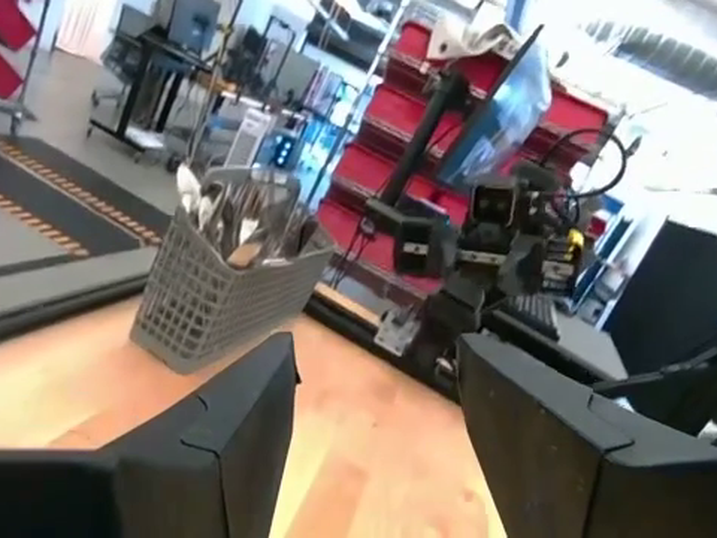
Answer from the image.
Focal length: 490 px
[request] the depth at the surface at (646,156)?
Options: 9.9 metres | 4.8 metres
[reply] 4.8 metres
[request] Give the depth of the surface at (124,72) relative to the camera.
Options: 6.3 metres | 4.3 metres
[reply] 4.3 metres
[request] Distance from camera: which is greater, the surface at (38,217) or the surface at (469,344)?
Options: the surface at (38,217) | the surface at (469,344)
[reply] the surface at (38,217)
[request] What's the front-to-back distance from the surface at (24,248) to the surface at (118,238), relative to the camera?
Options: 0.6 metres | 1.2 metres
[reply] 0.6 metres
